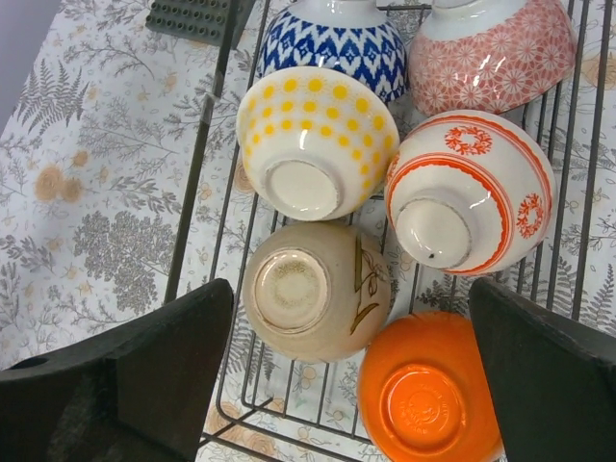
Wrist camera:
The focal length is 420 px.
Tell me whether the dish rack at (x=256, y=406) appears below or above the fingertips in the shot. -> below
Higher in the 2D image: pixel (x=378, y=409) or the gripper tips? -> the gripper tips
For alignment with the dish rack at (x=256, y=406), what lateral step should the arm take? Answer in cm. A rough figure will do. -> 9 to the left
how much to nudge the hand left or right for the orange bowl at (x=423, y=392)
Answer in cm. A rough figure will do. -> 5 to the right
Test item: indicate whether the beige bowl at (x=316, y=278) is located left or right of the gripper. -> left
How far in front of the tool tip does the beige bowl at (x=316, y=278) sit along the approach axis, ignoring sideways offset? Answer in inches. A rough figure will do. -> 3
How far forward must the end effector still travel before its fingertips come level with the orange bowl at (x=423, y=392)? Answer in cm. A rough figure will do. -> 1
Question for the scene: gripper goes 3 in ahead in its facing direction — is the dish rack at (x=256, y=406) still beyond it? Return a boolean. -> false
